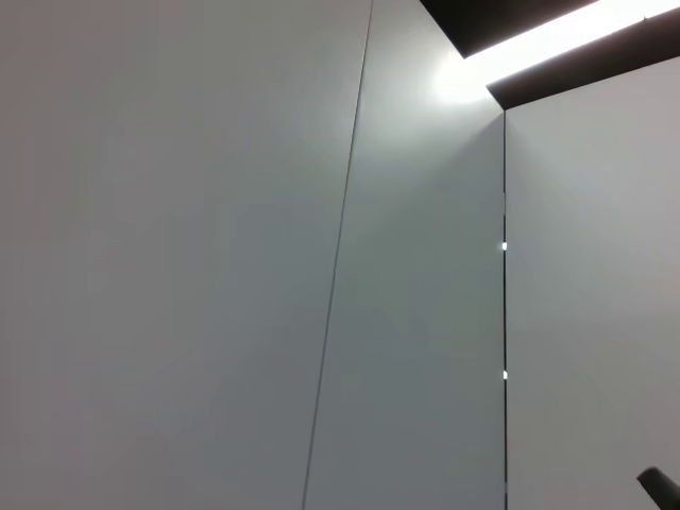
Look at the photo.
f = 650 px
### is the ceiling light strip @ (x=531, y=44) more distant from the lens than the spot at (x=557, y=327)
Yes.

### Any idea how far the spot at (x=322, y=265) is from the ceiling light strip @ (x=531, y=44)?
Approx. 99.8 in.

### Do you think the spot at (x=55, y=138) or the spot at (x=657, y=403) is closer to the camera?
The spot at (x=55, y=138).

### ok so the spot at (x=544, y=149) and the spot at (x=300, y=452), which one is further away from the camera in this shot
The spot at (x=544, y=149).

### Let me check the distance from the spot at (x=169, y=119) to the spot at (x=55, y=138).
Approx. 4.3 in.

